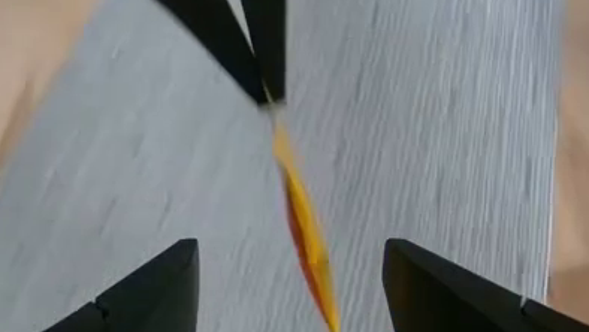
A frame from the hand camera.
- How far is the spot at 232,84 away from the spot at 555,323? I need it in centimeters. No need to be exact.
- 29 cm
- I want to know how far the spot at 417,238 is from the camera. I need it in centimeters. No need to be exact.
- 25 cm
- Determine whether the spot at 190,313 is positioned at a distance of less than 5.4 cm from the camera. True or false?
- False
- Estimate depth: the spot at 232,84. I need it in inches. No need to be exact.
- 13 in
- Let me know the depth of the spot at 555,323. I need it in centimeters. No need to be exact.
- 7 cm
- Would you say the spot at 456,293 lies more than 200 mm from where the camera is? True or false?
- False
